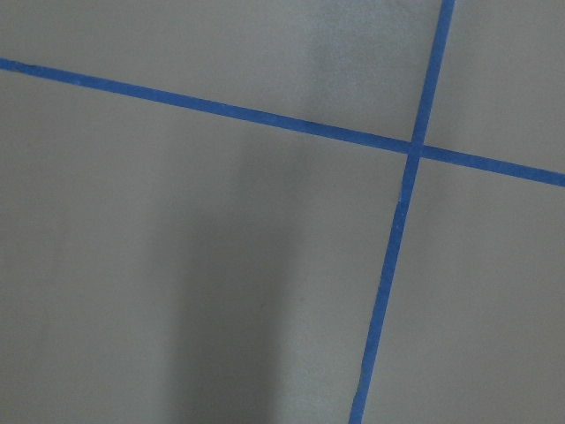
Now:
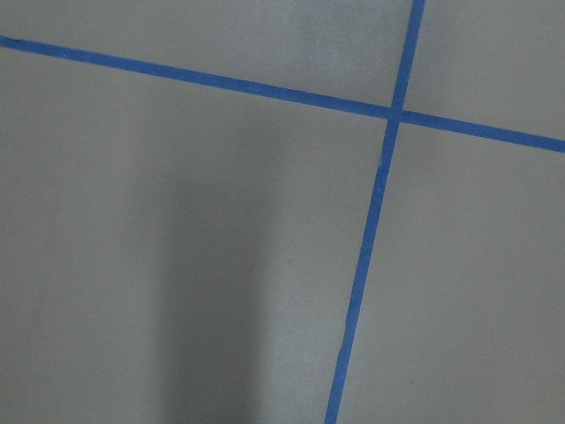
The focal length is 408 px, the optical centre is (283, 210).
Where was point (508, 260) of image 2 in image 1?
[534, 303]
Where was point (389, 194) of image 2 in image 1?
[409, 232]
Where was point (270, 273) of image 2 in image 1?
[282, 311]
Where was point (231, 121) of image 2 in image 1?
[246, 152]
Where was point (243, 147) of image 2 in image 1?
[257, 179]
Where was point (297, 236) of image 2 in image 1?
[312, 273]
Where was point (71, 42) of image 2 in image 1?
[85, 70]
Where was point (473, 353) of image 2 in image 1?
[497, 403]
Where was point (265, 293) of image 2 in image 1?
[276, 333]
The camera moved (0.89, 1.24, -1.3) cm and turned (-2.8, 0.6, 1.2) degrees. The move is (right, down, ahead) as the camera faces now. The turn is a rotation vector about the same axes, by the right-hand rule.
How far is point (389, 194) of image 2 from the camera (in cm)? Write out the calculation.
In image 1: (409, 232)
Lens distortion: small
With the camera's turn undone = (409, 232) rotated by (2.8, -0.6, -1.2) degrees = (404, 209)
Parallax in x = 404 - 389 = 15 px
Pixels from centre = 404 - 283 = 121 px
Depth = (focal length · move right - pixels from centre · move ahead) / parallax = (408 · 0.89 - 121 · (-1.3)) / 15 = (363.12 - (-157.3)) / 15 = 520.42 / 15 = 34.7 cm
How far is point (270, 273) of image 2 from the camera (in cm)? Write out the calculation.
In image 1: (282, 311)
Lens distortion: small
With the camera's turn undone = (282, 311) rotated by (2.8, -0.6, -1.2) degrees = (280, 290)
Parallax in y = 290 - 273 = 17 px
Pixels from centre = 290 - 210 = 80 px
Depth = (focal length · move down - pixels from centre · move ahead) / parallax = (408 · 1.24 - 80 · (-1.3)) / 17 = (505.92 - (-104)) / 17 = 609.92 / 17 = 35.9 cm
